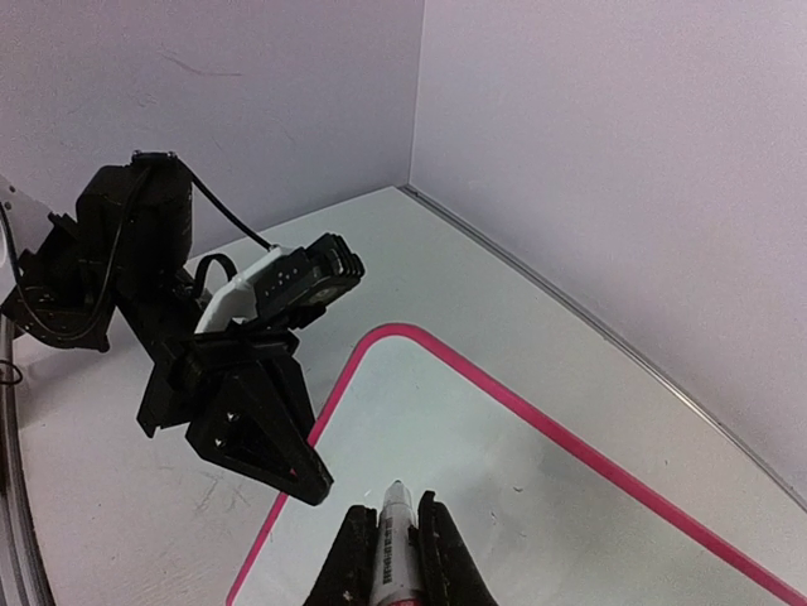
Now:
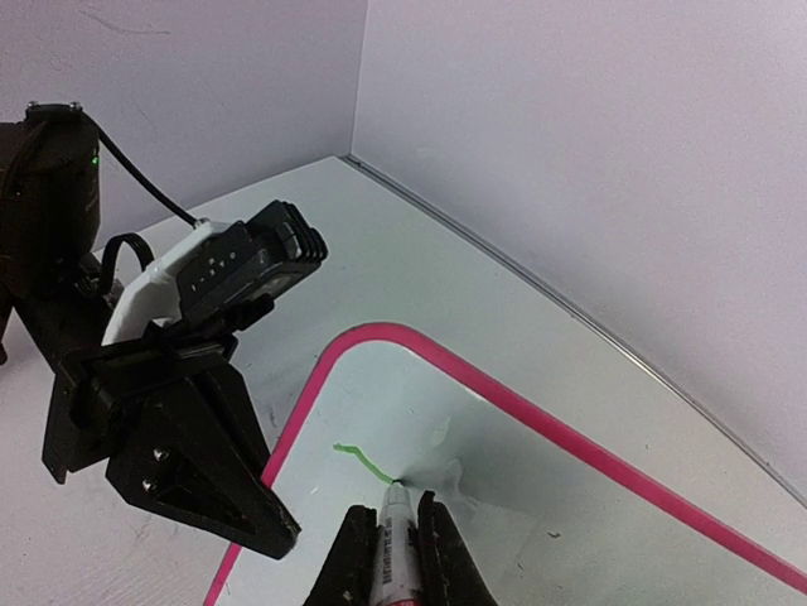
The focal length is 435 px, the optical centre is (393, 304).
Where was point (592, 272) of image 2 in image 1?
[625, 297]
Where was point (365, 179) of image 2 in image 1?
[420, 209]
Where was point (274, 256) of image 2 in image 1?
[324, 272]
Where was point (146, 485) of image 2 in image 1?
[218, 442]
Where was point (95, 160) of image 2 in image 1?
[189, 197]
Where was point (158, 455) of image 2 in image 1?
[230, 416]
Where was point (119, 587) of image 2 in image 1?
[176, 549]
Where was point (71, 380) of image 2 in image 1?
[171, 354]
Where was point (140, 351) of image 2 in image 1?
[223, 339]
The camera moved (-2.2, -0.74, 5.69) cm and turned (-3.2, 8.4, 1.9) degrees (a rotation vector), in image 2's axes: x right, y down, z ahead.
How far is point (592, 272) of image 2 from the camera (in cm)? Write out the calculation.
Same point in image 1: (625, 297)
Lens distortion: too large to triangulate
Estimated depth ≈ 52.7 cm
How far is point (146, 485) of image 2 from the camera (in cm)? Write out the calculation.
Same point in image 1: (218, 442)
Lens distortion: too large to triangulate
Estimated depth ≈ 14.6 cm
